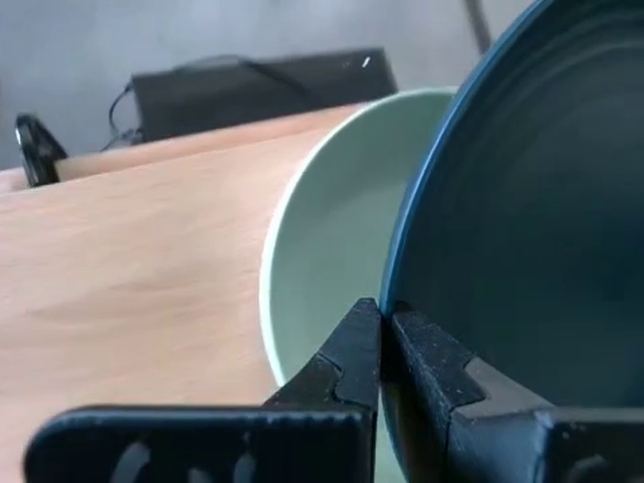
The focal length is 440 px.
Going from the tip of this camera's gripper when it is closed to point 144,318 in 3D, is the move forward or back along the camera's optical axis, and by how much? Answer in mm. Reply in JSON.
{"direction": "forward", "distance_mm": 82}

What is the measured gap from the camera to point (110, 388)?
18.5 cm

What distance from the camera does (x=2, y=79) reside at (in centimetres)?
97.0

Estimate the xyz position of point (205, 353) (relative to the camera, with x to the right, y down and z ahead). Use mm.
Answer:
(-52, 50, 198)

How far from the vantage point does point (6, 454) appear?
17.2cm

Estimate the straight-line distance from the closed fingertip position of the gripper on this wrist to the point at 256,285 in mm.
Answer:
109

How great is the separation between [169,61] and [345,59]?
18.84 inches

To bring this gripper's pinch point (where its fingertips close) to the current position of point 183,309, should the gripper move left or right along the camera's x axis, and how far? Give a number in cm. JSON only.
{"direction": "left", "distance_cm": 7.8}

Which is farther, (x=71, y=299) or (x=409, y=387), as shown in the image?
(x=71, y=299)

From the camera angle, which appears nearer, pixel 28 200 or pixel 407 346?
pixel 407 346

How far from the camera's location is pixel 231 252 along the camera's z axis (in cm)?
20.5

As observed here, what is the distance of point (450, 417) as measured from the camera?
60mm

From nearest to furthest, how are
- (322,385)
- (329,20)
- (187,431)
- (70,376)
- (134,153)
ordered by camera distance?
(187,431), (322,385), (70,376), (134,153), (329,20)

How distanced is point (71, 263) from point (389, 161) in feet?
0.480

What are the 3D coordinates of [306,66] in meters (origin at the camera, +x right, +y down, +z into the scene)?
(-0.027, -0.322, 0.804)

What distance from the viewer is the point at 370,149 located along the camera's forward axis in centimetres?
20.0

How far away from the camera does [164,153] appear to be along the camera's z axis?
311 mm

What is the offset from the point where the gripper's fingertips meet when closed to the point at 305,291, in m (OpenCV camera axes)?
(-0.024, 0.003, 0.091)

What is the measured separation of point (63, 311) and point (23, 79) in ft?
3.408

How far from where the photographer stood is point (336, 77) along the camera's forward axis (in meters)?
0.818

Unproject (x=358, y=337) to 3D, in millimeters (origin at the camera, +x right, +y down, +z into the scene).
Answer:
(7, 18, 81)

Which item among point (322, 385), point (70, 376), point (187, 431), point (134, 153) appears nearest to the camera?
point (187, 431)

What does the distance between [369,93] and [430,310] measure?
0.778 metres

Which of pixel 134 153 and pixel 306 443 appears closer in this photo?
pixel 306 443

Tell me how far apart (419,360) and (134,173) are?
0.534ft

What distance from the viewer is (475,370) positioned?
0.225 ft
